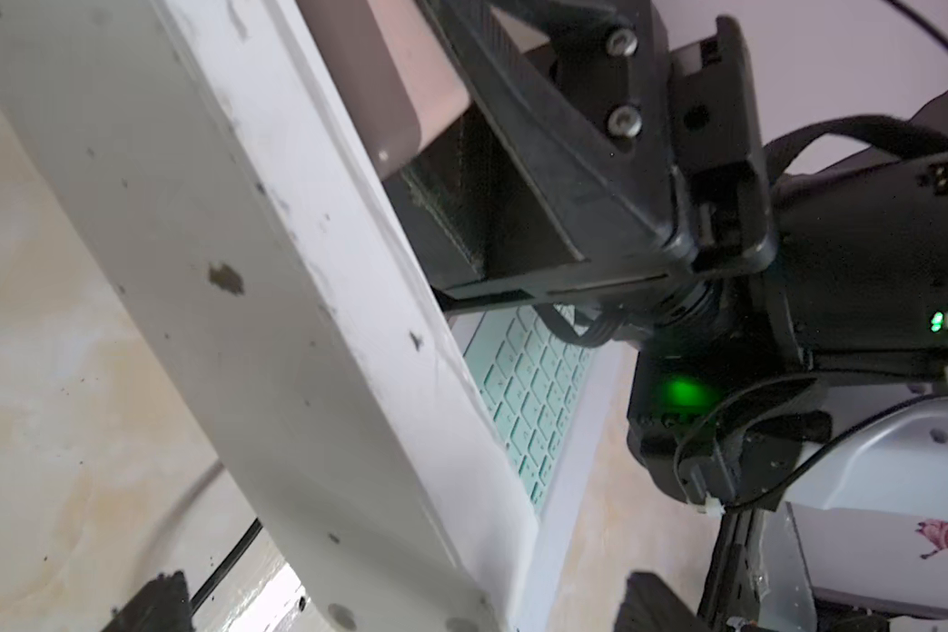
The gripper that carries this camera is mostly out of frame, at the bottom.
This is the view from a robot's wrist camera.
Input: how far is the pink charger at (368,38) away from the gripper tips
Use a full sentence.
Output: The Euclidean distance from the gripper fingertips to the pink charger at (368,38) is 9.1 cm.
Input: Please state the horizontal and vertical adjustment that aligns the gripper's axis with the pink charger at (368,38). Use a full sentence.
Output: In gripper coordinates, pointing the fingers straight at the pink charger at (368,38) calls for a shift of 0.5 cm to the left and 7.3 cm up.
